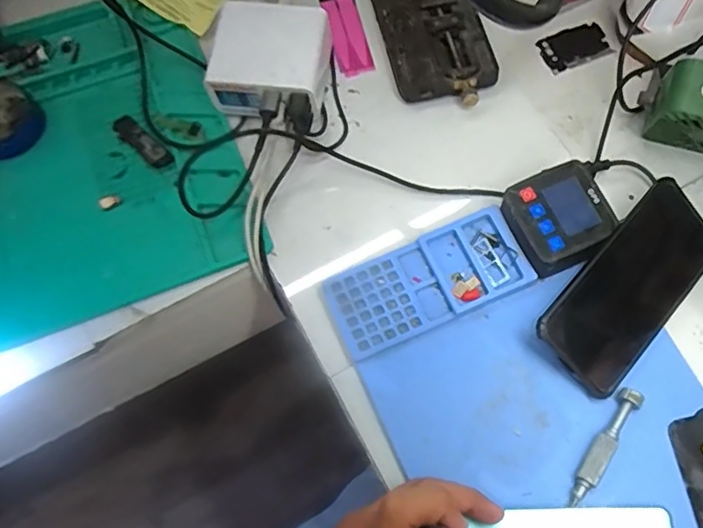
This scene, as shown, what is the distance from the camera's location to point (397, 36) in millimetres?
526

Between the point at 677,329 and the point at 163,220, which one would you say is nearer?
the point at 677,329

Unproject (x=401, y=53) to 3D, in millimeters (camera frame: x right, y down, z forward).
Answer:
(50, -182, 517)

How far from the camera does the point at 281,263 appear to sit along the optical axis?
458mm

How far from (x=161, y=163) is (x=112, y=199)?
0.05 m

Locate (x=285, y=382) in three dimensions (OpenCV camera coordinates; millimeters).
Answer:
(-129, 259, 1193)

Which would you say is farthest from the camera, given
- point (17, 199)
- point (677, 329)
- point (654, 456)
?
point (17, 199)

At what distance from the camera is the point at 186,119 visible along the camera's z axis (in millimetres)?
528

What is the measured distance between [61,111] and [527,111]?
405mm

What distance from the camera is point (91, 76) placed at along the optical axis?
56.3cm

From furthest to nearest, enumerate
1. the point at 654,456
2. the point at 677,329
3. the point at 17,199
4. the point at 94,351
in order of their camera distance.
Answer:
1. the point at 17,199
2. the point at 94,351
3. the point at 677,329
4. the point at 654,456

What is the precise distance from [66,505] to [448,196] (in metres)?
1.13

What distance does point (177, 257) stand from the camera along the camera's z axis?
1.535 ft

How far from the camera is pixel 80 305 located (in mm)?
471

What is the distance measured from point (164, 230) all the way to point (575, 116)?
359 millimetres

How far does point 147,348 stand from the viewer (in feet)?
1.61

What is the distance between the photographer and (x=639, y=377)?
360 millimetres

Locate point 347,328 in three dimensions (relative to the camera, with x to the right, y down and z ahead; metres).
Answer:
(0.000, 0.050, 0.412)

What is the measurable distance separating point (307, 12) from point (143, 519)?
1.04m

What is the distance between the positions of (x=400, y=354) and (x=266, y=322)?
0.18 metres

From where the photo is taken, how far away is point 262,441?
117.3cm

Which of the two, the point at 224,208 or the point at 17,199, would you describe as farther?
the point at 17,199

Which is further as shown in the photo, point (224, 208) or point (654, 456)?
point (224, 208)
